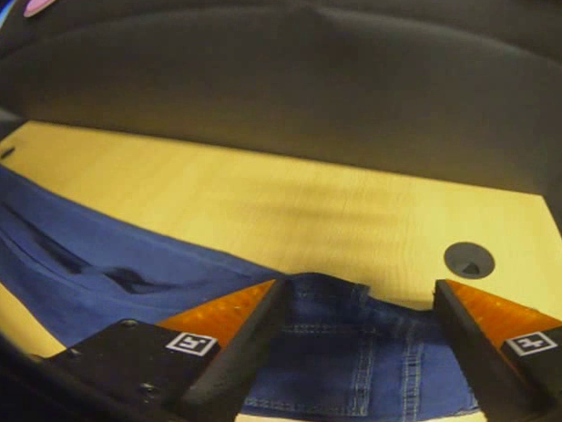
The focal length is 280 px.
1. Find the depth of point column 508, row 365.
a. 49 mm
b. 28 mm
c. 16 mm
a
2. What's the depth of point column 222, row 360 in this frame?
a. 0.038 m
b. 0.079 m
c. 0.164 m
b
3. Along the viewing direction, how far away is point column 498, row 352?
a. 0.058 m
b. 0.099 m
a
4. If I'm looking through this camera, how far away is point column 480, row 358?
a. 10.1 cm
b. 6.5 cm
b
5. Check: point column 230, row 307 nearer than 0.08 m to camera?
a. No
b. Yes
a
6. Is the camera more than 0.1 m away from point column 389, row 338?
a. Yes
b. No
a
